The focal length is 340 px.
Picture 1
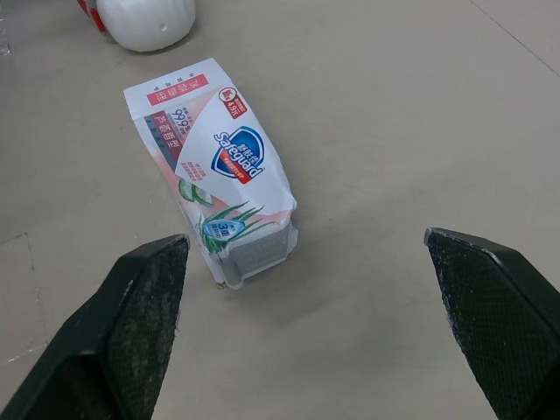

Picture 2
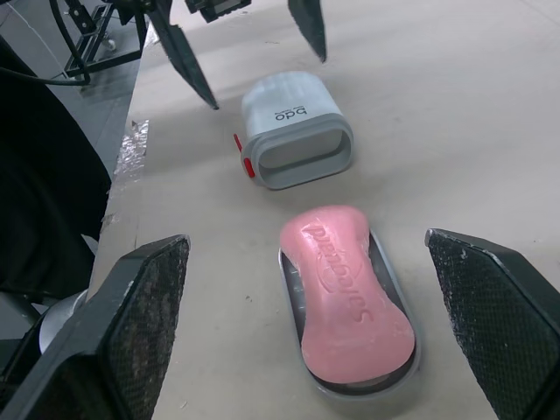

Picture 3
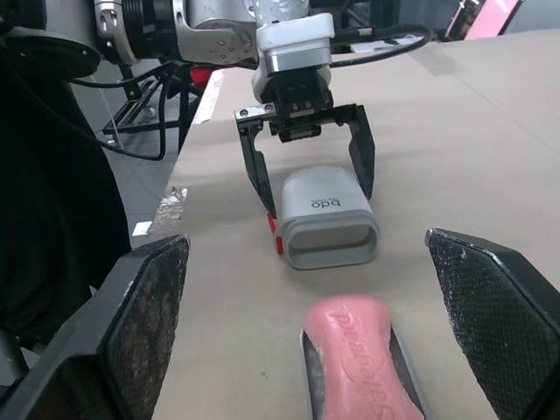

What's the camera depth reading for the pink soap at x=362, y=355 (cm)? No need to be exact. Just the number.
16
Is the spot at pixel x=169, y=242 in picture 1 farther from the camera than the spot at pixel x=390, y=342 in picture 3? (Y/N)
N
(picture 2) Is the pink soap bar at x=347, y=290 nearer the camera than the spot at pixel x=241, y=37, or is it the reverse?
pink soap bar at x=347, y=290
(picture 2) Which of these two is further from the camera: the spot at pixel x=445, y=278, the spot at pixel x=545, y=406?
spot at pixel x=445, y=278
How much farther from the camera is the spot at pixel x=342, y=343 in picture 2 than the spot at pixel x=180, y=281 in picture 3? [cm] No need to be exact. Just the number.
5
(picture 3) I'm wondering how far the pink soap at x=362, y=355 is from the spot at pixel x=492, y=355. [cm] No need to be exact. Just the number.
10
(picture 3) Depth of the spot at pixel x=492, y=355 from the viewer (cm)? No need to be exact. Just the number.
7
